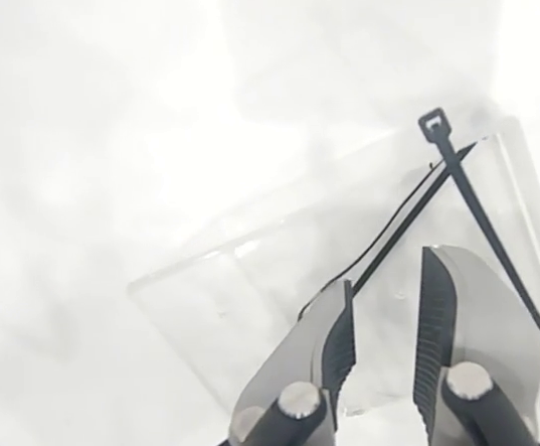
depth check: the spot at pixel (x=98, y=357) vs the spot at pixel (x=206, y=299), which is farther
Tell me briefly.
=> The spot at pixel (x=98, y=357), it's more distant.
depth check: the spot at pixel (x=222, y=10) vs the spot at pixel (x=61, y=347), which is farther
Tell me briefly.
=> The spot at pixel (x=61, y=347), it's more distant.
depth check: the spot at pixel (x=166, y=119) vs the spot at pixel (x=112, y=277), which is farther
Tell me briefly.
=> The spot at pixel (x=112, y=277), it's more distant.
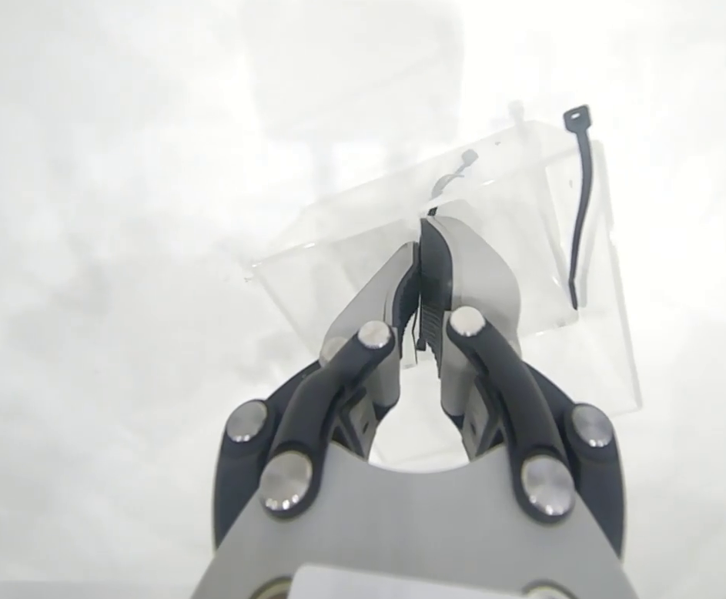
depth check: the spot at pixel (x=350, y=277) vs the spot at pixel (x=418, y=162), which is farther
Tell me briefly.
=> The spot at pixel (x=350, y=277), it's more distant.
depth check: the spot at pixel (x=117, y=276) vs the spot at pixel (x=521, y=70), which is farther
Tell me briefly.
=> The spot at pixel (x=117, y=276), it's more distant.
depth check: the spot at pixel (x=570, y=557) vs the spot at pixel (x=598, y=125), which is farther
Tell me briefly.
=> The spot at pixel (x=598, y=125), it's more distant.
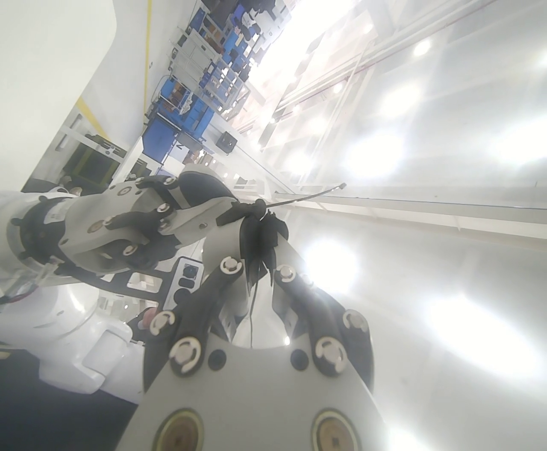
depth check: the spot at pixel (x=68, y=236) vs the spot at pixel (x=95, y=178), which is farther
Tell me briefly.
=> The spot at pixel (x=95, y=178), it's more distant.
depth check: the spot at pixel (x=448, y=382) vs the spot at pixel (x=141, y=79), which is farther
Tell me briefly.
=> The spot at pixel (x=141, y=79), it's more distant.
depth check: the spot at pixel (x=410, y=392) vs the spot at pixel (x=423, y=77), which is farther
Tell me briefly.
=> The spot at pixel (x=423, y=77), it's more distant.
